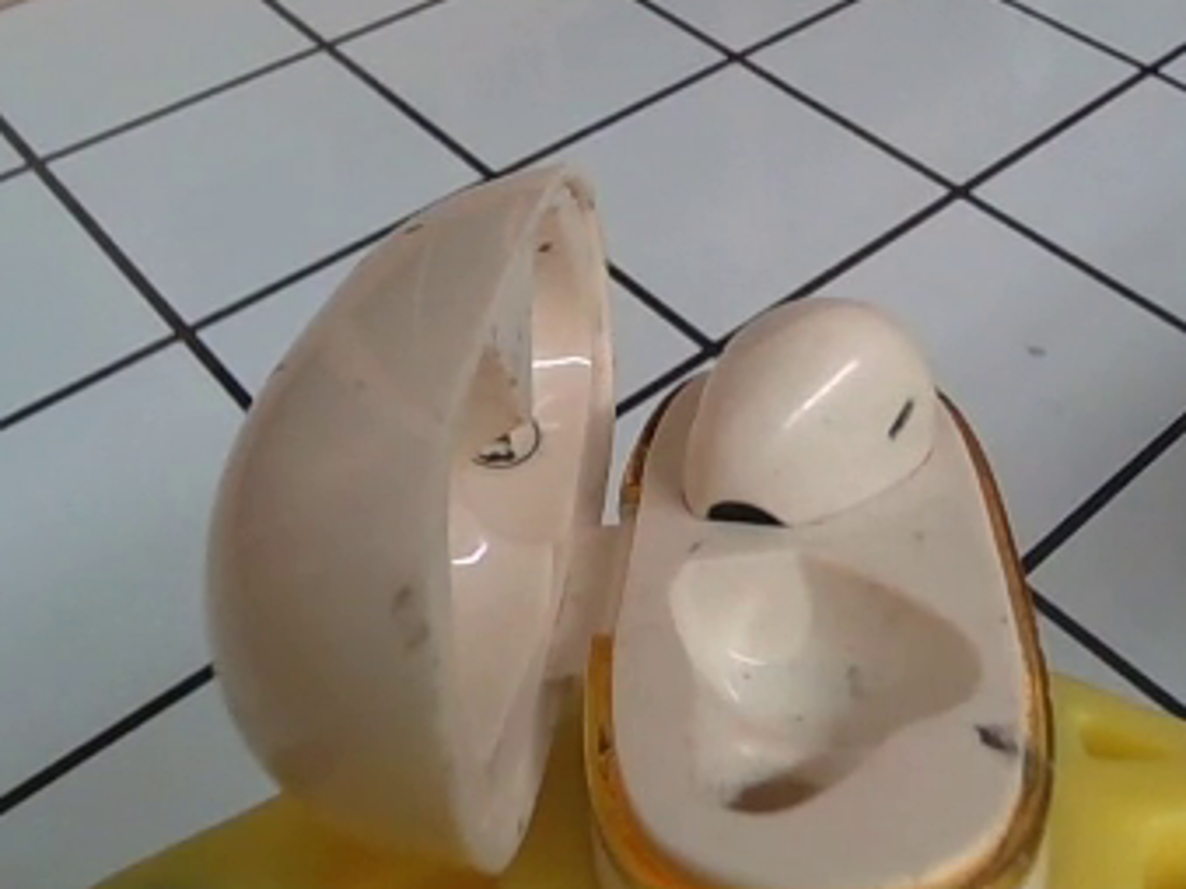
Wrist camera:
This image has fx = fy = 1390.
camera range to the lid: 65mm.
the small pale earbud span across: 15mm.
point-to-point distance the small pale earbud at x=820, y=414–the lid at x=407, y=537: 27mm.
